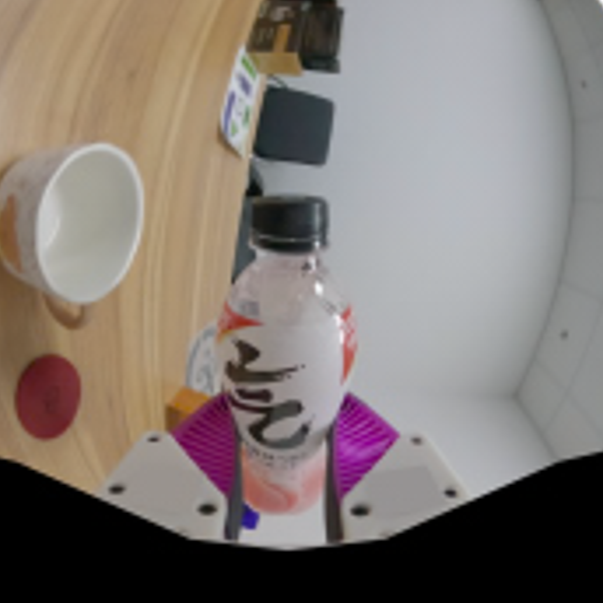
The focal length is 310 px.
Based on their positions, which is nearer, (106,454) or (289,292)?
(289,292)

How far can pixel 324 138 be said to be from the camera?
1.344 metres

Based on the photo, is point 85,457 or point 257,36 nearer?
point 85,457

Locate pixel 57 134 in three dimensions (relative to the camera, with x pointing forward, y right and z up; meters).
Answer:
(0.148, -0.185, 0.121)

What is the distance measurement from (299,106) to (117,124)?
1.325 m

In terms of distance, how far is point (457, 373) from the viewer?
72.67 inches

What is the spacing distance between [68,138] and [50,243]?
8.6 cm

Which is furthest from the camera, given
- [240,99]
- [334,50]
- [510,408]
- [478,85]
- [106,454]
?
[510,408]

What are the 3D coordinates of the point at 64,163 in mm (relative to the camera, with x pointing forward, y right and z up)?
(97, -108, 60)

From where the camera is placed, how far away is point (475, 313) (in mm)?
1716

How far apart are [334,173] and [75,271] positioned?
1590mm

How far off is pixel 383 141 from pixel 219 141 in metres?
1.339

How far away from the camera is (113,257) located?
17.1 cm

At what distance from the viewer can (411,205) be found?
1.567 m

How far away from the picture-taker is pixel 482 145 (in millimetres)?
1406

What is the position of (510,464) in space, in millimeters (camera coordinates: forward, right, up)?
(1185, 1156, -938)

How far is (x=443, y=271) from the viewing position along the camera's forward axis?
5.447 ft

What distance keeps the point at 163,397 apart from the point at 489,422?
6.384 feet

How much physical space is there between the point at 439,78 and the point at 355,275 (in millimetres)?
1322

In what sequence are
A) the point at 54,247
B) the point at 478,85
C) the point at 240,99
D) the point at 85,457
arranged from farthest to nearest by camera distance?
the point at 478,85 → the point at 240,99 → the point at 85,457 → the point at 54,247

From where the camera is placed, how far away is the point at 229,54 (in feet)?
1.187

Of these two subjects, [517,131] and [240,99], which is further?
[517,131]

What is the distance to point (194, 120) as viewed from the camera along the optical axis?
34.5 centimetres
